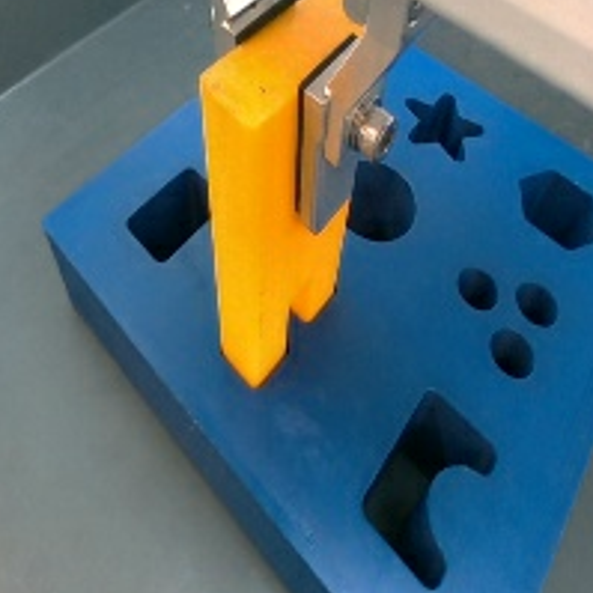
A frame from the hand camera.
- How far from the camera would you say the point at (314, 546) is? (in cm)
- Close to 16.4 centimeters.
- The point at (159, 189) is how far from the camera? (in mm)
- It's roughly 229 millimeters from the lens.
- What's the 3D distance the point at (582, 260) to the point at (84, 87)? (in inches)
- Looks like 13.1 inches.
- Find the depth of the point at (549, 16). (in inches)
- The camera is 2.5 inches from the point at (549, 16).
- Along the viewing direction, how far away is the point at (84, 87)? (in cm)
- It's roughly 33.5 centimeters from the lens.
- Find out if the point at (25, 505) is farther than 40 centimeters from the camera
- No.
